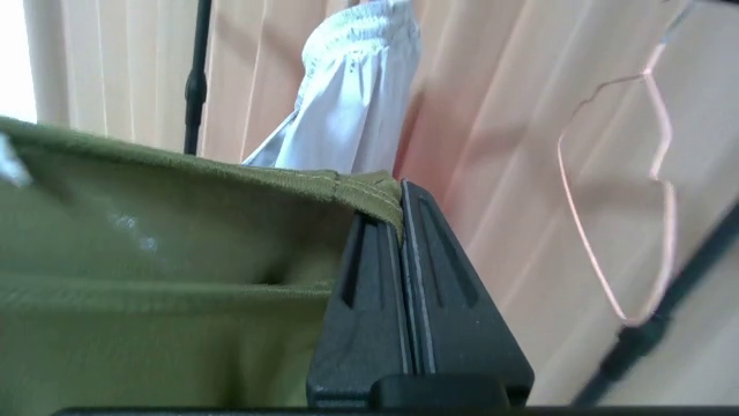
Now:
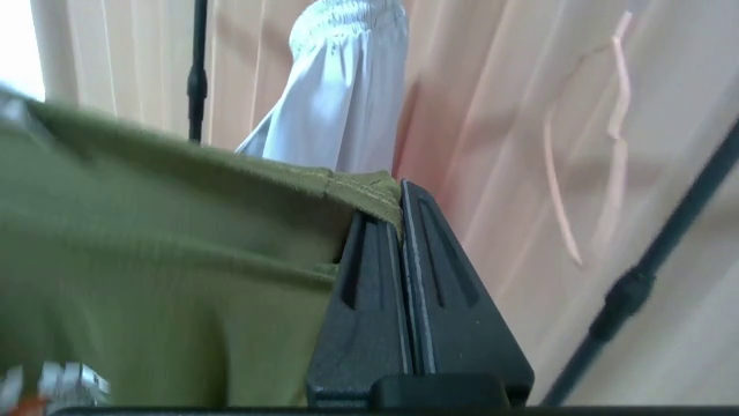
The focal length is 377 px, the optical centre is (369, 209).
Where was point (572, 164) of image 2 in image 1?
[582, 183]
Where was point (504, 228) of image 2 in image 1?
[508, 243]
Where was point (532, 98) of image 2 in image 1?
[543, 112]
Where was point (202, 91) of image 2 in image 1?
[201, 96]
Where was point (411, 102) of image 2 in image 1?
[416, 111]
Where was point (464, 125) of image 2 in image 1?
[471, 137]
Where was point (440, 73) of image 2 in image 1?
[448, 83]
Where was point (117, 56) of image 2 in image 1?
[109, 54]
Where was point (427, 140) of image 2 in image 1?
[432, 151]
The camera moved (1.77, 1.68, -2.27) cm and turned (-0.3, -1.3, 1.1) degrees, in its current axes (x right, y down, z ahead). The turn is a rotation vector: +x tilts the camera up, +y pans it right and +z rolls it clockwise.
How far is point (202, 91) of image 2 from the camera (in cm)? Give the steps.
Same point in image 1: (201, 96)
Lens distortion: small
Corrected for the turn = (201, 96) rotated by (0.3, 1.3, -1.1) degrees = (209, 98)
Parallax in x = 209 - 202 = 7 px, too small to triangulate
Depth ~ 84.1 cm
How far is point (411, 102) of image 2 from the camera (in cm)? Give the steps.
Same point in image 1: (416, 111)
Lens distortion: small
Corrected for the turn = (416, 111) rotated by (0.3, 1.3, -1.1) degrees = (423, 108)
Parallax in x = 423 - 411 = 12 px
Pixels from centre = 423 - 369 = 54 px
Depth = (focal length * move right - pixels from centre * move ahead) / parallax = (377 * 1.77 - 54 * (-2.27)) / 12 = (667.29 - (-122.58)) / 12 = 789.87 / 12 = 65.8 cm
